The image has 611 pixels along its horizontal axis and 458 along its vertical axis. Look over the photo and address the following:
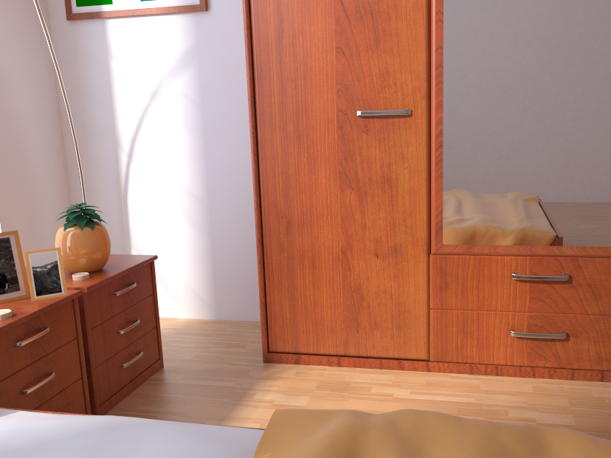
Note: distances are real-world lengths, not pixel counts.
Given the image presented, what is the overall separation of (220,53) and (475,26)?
1141 mm

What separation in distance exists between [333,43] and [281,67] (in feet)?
0.64

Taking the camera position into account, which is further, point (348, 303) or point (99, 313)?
point (348, 303)

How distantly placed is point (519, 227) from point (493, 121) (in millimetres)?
354

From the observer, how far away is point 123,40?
9.36 feet

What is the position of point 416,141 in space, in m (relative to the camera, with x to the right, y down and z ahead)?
(0.37, -0.29, 2.15)

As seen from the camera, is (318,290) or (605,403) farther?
(318,290)

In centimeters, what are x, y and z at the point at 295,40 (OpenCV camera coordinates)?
(-3, -63, 219)

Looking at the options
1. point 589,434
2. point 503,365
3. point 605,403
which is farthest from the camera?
point 503,365

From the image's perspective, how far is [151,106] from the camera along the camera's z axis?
9.43ft

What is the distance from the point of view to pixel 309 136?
88.3 inches

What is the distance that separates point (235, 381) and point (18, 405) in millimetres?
767

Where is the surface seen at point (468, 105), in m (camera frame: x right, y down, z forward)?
(0.52, -0.39, 2.08)

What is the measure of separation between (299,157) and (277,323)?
2.02 feet

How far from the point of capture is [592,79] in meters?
1.97

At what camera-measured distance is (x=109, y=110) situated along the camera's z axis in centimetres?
293

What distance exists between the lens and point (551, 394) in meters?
2.06

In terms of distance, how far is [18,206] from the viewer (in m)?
2.73

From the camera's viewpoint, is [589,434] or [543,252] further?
[543,252]

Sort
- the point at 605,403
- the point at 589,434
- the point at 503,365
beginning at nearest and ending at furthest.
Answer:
the point at 589,434 < the point at 605,403 < the point at 503,365

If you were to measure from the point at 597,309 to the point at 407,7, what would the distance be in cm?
116

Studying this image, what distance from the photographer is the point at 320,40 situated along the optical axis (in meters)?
2.17

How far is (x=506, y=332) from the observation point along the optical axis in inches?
86.4
